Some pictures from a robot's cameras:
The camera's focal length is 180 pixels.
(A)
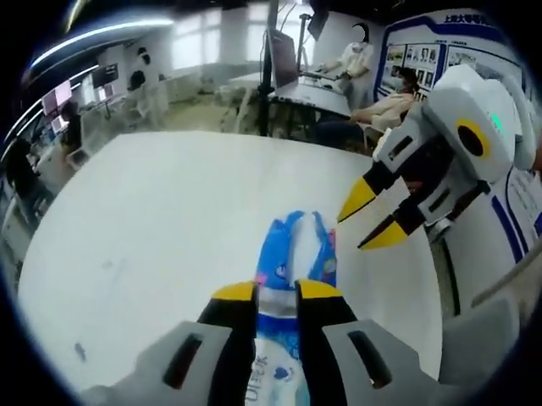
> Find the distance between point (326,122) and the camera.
It's 128 cm away.
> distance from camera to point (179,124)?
Somewhere near 242 cm.
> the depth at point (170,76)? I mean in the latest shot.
268 cm from the camera.
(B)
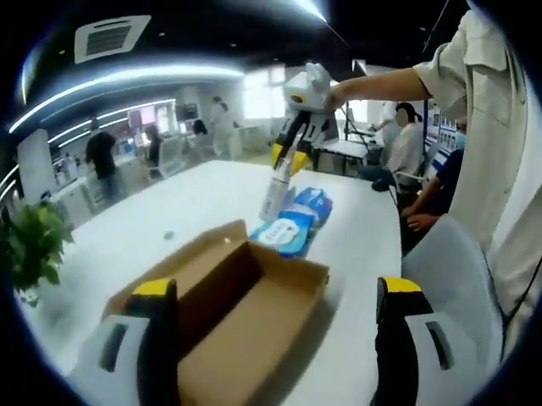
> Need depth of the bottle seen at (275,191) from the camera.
About 32 cm.
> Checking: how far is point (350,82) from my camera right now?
I'd estimate 29 cm.
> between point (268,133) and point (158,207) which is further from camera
Point (268,133) is more distant.
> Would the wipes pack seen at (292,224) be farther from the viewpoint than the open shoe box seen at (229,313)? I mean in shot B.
Yes
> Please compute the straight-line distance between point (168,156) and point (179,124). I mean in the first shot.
They're about 264 cm apart.
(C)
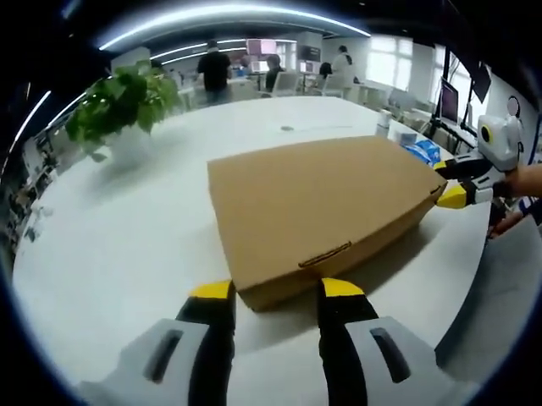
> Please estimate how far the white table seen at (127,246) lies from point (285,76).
My estimate is 271 cm.
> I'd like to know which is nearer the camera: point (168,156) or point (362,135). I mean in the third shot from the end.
Pretty sure it's point (168,156).
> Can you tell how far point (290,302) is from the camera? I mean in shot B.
The camera is 28 cm from point (290,302).
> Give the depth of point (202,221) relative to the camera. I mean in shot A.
The depth is 28 cm.
